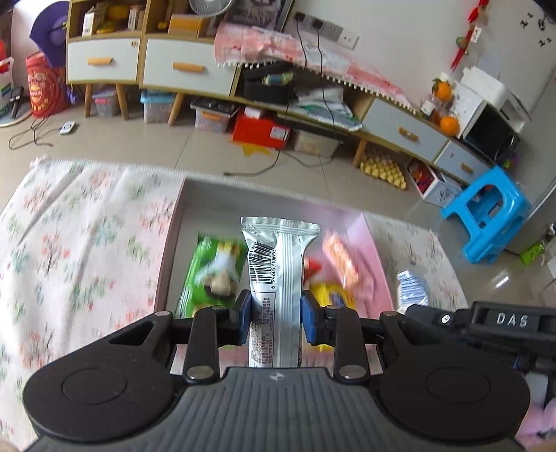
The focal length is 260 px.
Operator: What depth would a depth sensor at the camera report for the silver snack packet seen at (278, 264)? Measure in cm. Answer in a sentence.
Robot: I'd say 14.3 centimeters.
Operator: Compared with the yellow packet seen at (330, 292), is the pink box seen at (170, 243) closer to the camera? Reply YES or NO.
Robot: YES
Operator: Find which of the green bag seen at (212, 271) and the red box seen at (261, 130) lies farther from the camera. Answer in a sentence.
Robot: The red box is more distant.
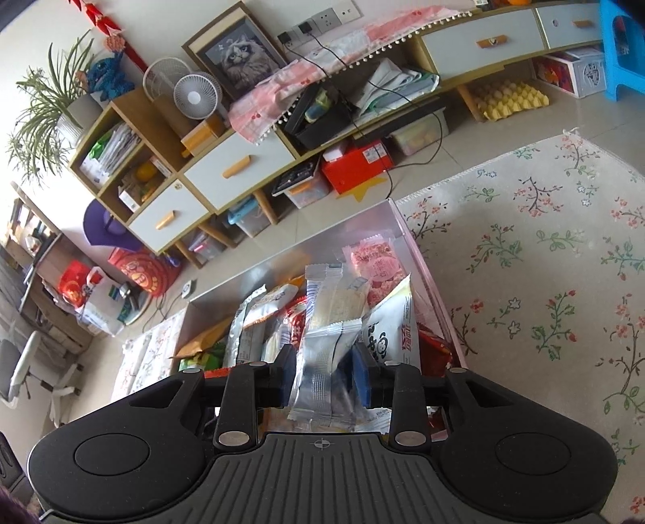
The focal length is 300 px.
Operator: What depth would a depth sensor at the camera report for pixel (528, 192)? Measure in cm. Answer in a sentence.
Robot: I'd say 22.2 centimeters.
Operator: Compared with the cream floral cloth seen at (544, 262), is pixel (347, 158) closer to the camera? Reply YES or NO.
Robot: NO
Operator: Find which of the white panda-print bag seen at (393, 327) and the silvery-white crimped snack wrapper seen at (323, 363) lies farther from the camera. Answer in a sentence.
Robot: The white panda-print bag is more distant.
